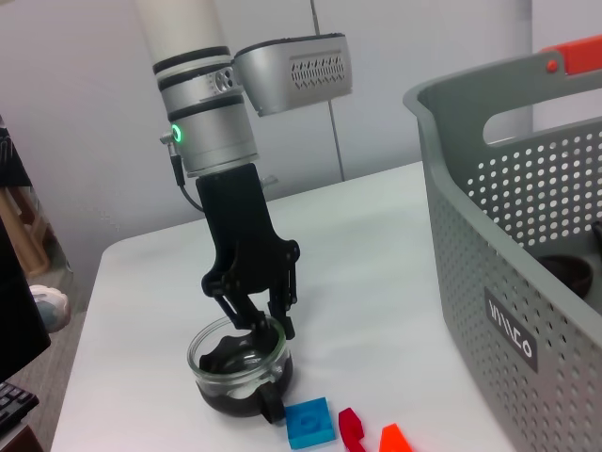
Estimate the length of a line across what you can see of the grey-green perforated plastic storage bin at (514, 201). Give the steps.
Real size: about 25.6 cm
Edges: (503, 62), (503, 426)
Apparent size = 426 - 62 = 364 px
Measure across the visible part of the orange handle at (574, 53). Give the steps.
Real size: about 2.4 cm
Edges: (571, 41), (579, 72)
Apparent size = sqrt((579 - 571)^2 + (72 - 41)^2) = 32 px
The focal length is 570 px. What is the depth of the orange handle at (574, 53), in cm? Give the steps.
Depth = focal length * real size / apparent size = 570 * 2.4 / 32 = 42.8 cm
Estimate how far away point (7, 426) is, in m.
0.721
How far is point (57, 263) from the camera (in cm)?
218.3
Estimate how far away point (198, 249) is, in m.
0.682
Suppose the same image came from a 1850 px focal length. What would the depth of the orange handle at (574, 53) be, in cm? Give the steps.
Depth = focal length * real size / apparent size = 1850 * 2.4 / 32 = 138.8 cm
